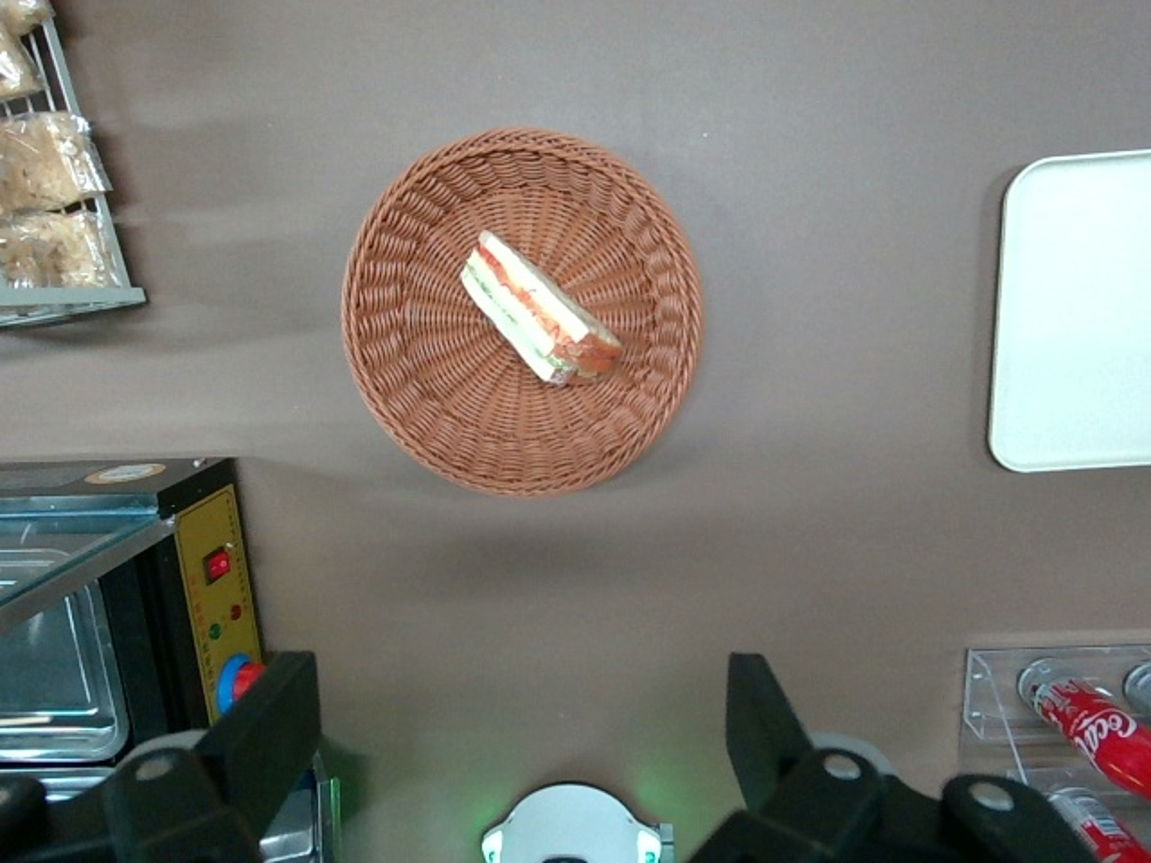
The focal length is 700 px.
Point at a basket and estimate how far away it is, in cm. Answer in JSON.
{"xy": [416, 398], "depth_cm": 61.9}
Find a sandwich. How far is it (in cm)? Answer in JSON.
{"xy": [536, 311], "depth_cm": 52.0}
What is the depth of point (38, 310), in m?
0.535
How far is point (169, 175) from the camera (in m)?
0.604
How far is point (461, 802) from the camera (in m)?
0.739
